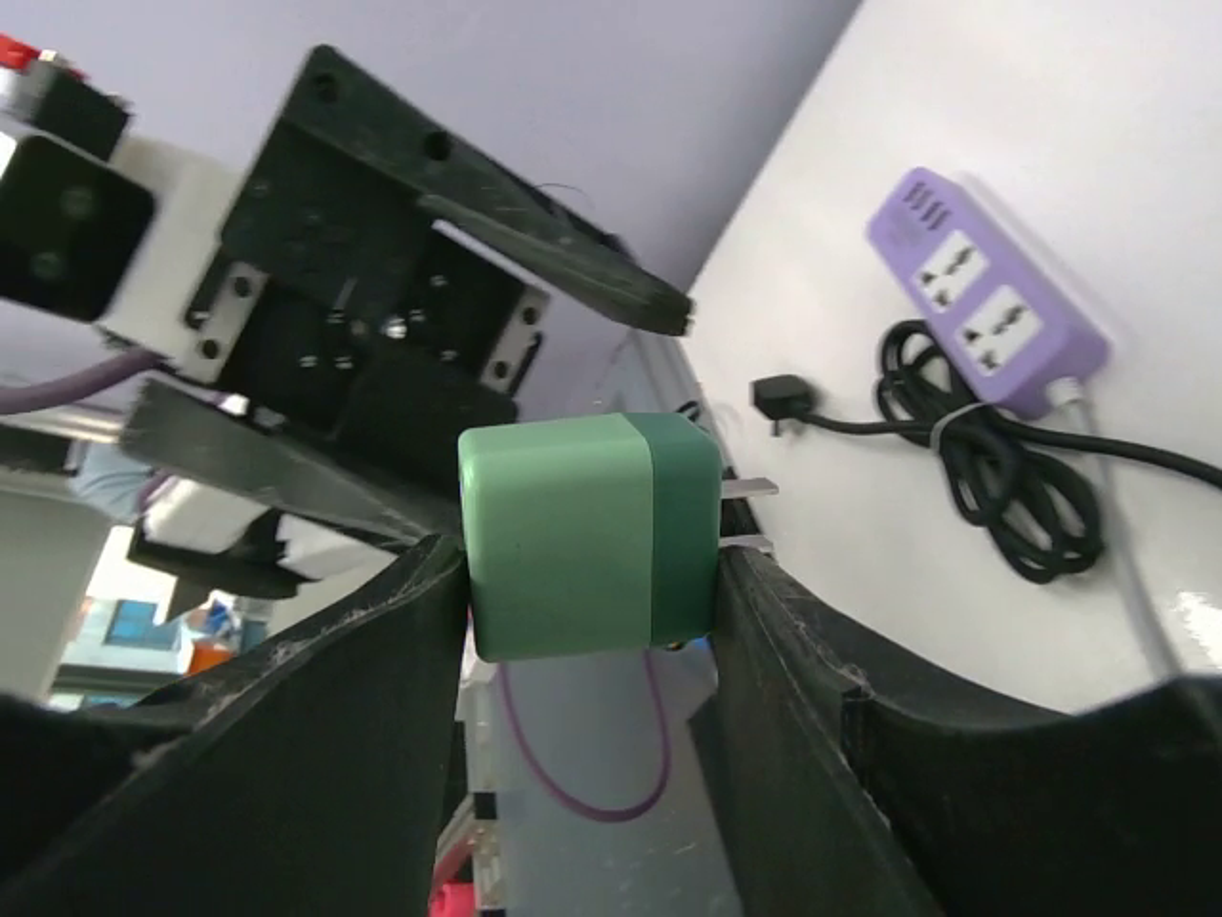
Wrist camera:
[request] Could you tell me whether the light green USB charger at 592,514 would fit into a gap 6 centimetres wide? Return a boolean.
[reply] true
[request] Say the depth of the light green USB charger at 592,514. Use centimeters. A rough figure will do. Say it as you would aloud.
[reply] thirteen centimetres
